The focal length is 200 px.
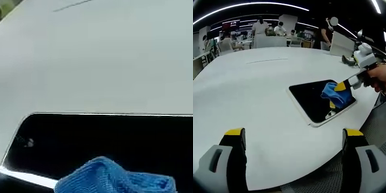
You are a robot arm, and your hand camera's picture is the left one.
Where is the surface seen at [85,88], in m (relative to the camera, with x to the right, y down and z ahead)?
(-0.013, -0.010, 0.239)

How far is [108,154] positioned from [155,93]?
2.95 inches

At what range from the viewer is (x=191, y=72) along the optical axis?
189mm

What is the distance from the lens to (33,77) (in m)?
0.312

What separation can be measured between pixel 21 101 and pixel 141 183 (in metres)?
0.225

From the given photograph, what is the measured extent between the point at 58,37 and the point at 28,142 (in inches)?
9.28

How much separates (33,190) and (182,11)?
0.313 metres

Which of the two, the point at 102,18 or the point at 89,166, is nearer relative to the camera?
the point at 89,166

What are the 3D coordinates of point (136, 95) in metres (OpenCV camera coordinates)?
(0.039, -0.001, 0.198)

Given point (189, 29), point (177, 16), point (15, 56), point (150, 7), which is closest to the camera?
point (189, 29)

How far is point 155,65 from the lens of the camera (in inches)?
8.56

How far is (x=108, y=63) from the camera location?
0.254 meters

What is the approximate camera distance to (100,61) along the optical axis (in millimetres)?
263

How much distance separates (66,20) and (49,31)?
0.142ft

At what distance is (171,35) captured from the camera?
24.4 centimetres

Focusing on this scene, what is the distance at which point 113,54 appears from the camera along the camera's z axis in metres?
0.263

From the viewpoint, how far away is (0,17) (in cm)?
382.4

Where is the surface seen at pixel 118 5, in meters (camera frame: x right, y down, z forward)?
(0.041, -0.184, 0.378)

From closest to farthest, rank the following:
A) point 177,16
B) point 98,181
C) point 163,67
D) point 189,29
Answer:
1. point 98,181
2. point 163,67
3. point 189,29
4. point 177,16

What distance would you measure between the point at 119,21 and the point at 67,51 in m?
0.100

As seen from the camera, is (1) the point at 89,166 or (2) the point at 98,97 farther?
(2) the point at 98,97

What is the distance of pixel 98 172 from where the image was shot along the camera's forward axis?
0.387 ft
